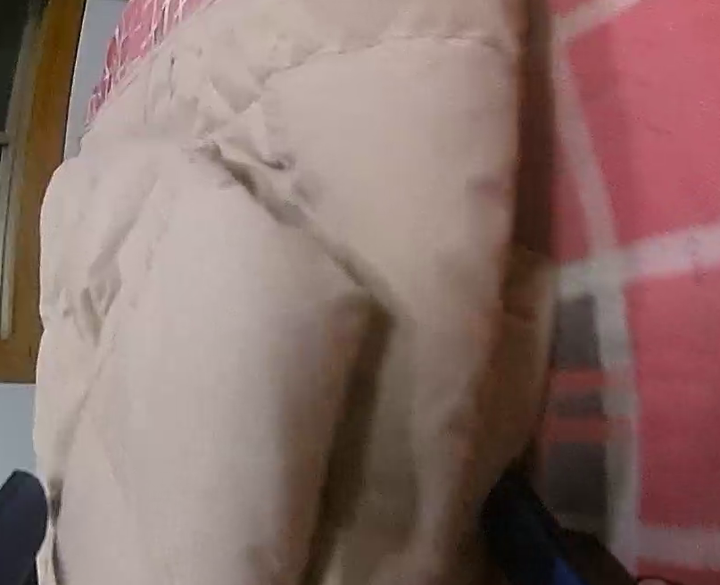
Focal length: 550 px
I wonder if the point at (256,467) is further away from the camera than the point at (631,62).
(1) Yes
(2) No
(2)
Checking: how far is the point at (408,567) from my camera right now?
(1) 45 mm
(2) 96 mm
(2)
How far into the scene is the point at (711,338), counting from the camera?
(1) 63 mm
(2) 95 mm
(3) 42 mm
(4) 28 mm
(2)
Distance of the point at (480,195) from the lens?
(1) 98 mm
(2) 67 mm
(1)
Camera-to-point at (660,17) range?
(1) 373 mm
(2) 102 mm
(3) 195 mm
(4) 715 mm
(2)
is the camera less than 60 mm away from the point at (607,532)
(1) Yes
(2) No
(2)
